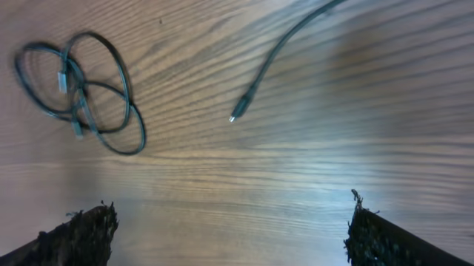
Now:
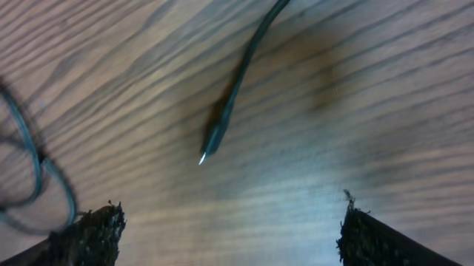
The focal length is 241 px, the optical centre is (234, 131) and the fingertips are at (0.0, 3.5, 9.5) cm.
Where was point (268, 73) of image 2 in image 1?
[282, 70]
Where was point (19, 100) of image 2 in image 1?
[124, 65]
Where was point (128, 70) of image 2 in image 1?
[194, 56]
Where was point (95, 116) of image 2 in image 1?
[168, 81]
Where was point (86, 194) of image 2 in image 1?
[152, 131]
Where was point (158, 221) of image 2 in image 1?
[196, 156]
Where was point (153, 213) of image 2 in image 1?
[194, 151]
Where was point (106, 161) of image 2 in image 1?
[169, 112]
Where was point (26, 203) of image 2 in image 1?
[114, 131]
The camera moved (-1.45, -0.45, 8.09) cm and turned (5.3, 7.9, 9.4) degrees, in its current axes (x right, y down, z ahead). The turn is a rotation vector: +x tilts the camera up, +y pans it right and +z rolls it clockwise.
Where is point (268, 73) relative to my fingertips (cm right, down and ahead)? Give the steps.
Match in image 1: (282, 70)
Lens distortion: small
Corrected for the turn = (282, 70) rotated by (-5.3, -7.9, -9.4) degrees = (239, 90)
Shift in x = 239 - 268 = -29 px
Pixels from centre = 239 - 234 = 5 px
Depth = (focal length * move right - pixels from centre * move ahead) / shift = (241 * (-1.45) - 5 * 8.09) / (-29) = (-349.45 - 40.45) / (-29) = -389.9 / (-29) = 13.4 cm
Right of the camera = (x - centre x) * depth / focal length = (268 - 234) * 13.4 / 241 = 1.9 cm
Down from the camera = (y - centre y) * depth / focal length = (73 - 131) * 13.4 / 241 = -3.2 cm
Offset = (right, down, depth) - fingertips = (1.9, -3.2, 13.4) - (0.0, 3.5, 9.5) = (1.9, -6.7, 3.9) cm
If I closed now, would that point be between the fingertips? no
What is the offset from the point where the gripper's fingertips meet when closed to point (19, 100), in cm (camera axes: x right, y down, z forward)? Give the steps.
Match in image 1: (124, 65)
Lens distortion: small
Corrected for the turn = (124, 65) rotated by (-5.3, -7.9, -9.4) degrees = (75, 107)
Shift in x = 75 - 19 = 56 px
Pixels from centre = 75 - 234 = -159 px
Depth = (focal length * move right - pixels from centre * move ahead) / shift = (241 * (-1.45) - (-159) * 8.09) / 56 = (-349.45 - (-1286.31)) / 56 = 936.86 / 56 = 16.7 cm
Right of the camera ≈ -15.1 cm
Down from the camera ≈ -2.2 cm
Offset = (right, down, depth) - fingertips = (-15.1, -2.2, 16.7) - (0.0, 3.5, 9.5) = (-15.1, -5.7, 7.2) cm
If I closed now, would that point be between the fingertips? no
